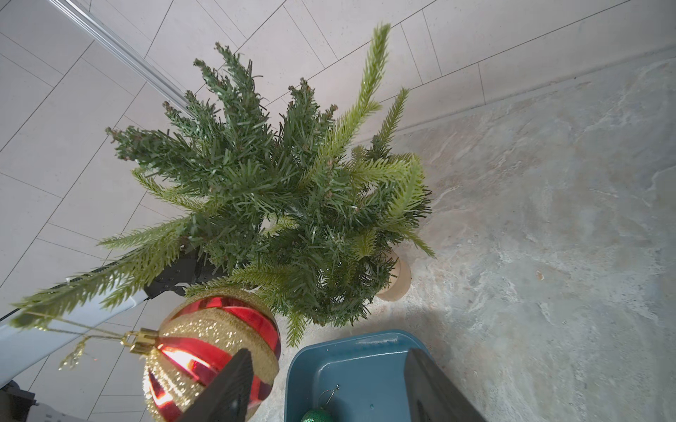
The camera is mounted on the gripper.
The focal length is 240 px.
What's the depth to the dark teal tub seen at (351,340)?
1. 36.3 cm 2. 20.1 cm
1
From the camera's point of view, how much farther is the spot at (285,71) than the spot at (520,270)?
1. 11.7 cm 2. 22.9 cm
2
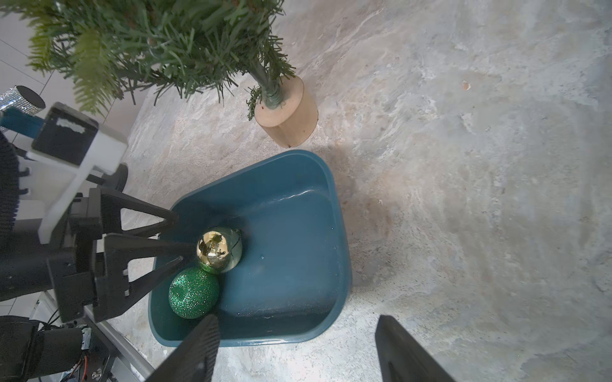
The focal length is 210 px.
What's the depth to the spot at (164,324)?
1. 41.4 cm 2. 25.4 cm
2
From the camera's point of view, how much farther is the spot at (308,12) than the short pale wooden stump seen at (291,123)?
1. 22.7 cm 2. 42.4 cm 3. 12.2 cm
3
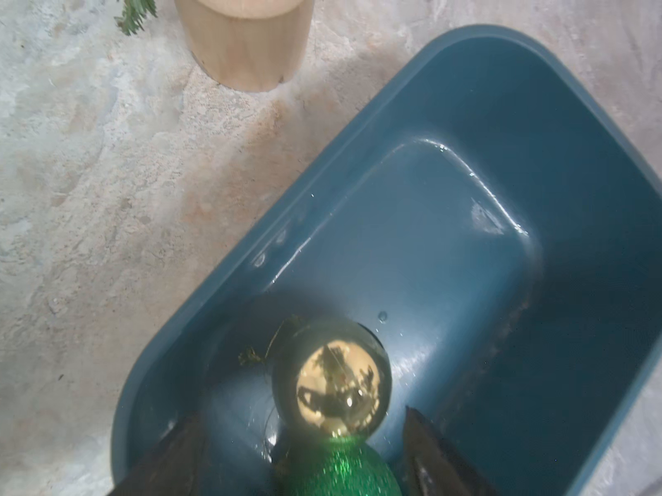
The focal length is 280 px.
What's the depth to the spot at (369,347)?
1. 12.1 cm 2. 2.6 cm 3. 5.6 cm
1
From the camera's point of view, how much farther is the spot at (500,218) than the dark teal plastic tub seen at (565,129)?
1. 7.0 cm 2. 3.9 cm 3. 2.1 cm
2
